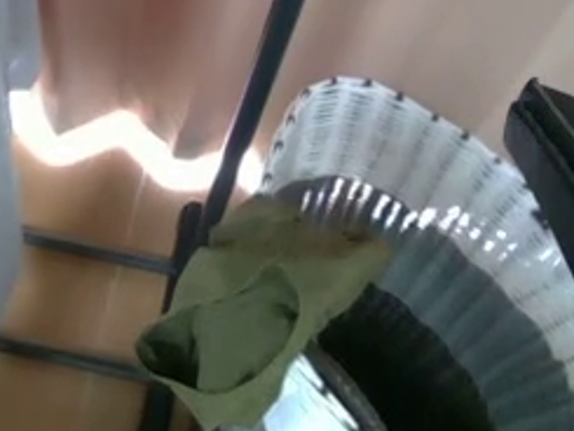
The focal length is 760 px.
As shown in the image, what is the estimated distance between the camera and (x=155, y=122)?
3.709ft

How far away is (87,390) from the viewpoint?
0.957 m

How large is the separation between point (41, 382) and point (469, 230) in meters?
0.544

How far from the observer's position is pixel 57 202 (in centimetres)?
108.2

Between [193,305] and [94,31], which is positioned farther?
[94,31]

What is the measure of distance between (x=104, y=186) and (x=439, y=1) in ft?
1.772

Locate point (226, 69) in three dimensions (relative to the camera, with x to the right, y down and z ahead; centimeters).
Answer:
(-7.9, -19.2, 98.7)

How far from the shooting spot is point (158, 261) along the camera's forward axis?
104.4 centimetres

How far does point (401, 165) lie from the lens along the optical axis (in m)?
0.819

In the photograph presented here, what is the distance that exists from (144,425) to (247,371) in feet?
1.340

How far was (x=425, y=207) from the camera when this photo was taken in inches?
32.97

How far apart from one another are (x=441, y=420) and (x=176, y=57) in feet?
1.816

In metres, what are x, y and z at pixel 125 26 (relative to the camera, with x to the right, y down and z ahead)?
(-0.208, -0.244, 0.956)

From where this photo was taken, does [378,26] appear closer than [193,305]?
No

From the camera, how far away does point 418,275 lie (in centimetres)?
89.8

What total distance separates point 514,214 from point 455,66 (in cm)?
27.1

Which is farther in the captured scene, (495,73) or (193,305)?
(495,73)

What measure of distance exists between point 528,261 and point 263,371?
349mm

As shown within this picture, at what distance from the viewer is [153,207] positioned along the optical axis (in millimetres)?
1120

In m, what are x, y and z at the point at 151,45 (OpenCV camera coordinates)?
(-0.180, -0.227, 0.993)

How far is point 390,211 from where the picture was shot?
0.861 meters
